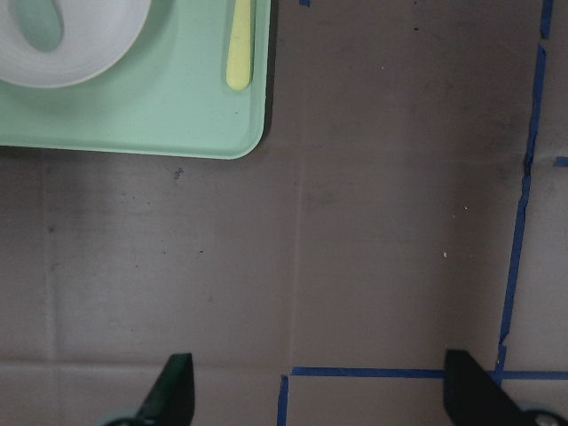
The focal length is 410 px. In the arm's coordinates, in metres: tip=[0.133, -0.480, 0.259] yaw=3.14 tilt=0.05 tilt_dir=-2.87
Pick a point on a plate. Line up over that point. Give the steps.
Plate: pixel (101, 28)
Spot straight below the gripper: (287, 248)
Offset right in the image ~ -0.166 m
Offset up in the image ~ 0.211 m
Image right, in the arm's axes = (cos(yaw), sin(yaw)) = (cos(3.14), sin(3.14)) = (-1.000, 0.002)
Image up, in the arm's axes = (-sin(yaw), cos(yaw)) = (-0.002, -1.000)
Move = offset right * image right + offset up * image up = -0.166 * (-1.000, 0.002) + 0.211 * (-0.002, -1.000) = (0.166, -0.211) m
Goal = tip + move = (0.133, -0.480) + (0.166, -0.211) = (0.299, -0.691) m
Length of the move = sqrt(0.166**2 + (-0.211)**2) = 0.268 m
Lined up already (within 0.02 m)? 0.268 >= 0.02, so no
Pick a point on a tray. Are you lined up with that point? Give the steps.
Tray: pixel (164, 102)
Spot straight below the gripper: (287, 248)
Offset right in the image ~ -0.114 m
Offset up in the image ~ 0.145 m
Image right, in the arm's axes = (cos(yaw), sin(yaw)) = (cos(3.14), sin(3.14)) = (-1.000, 0.002)
Image up, in the arm's axes = (-sin(yaw), cos(yaw)) = (-0.002, -1.000)
Move = offset right * image right + offset up * image up = -0.114 * (-1.000, 0.002) + 0.145 * (-0.002, -1.000) = (0.114, -0.145) m
Goal = tip + move = (0.133, -0.480) + (0.114, -0.145) = (0.247, -0.625) m
Length of the move = sqrt(0.114**2 + (-0.145)**2) = 0.184 m
Lined up (within 0.02 m)? 0.184 >= 0.02, so no
